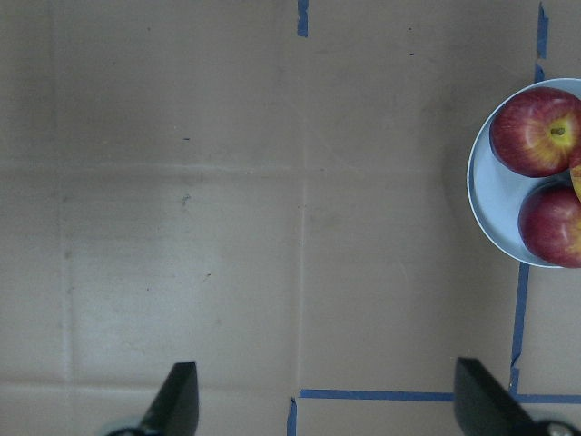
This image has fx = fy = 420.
what's the real distance the spot at pixel (450,380) to the plate @ (490,209)
[millimetres] Just the number.

186

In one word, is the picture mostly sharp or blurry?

Sharp

In this photo, does the plate @ (490,209) lie less than 200 mm from the point the shot was taken from? True or false?

False.

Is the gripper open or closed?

It is open.

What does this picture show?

A view down onto a greyish-brown surface marked with blue tape, with red apples in a pale round dish at the right and two dark gripper fingers at the bottom.

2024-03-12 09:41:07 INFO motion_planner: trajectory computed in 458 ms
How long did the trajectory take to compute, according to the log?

458 ms

